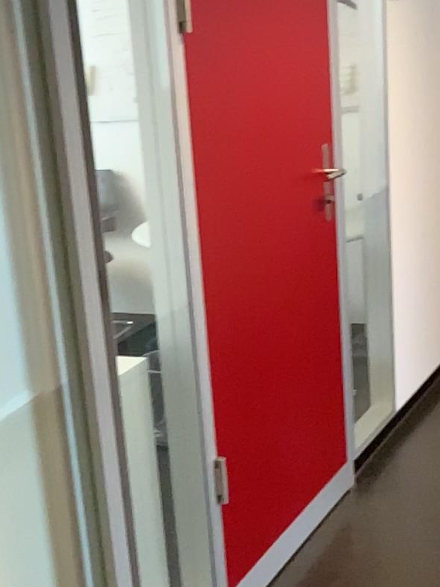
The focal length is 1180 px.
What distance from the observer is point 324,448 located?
3719 mm

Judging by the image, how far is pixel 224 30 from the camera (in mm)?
2953

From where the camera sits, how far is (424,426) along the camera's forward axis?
4.34 m

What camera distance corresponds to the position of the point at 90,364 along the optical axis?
2.18m

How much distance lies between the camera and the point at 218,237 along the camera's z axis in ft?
9.72

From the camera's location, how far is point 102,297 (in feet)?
7.32

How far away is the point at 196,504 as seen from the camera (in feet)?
9.60
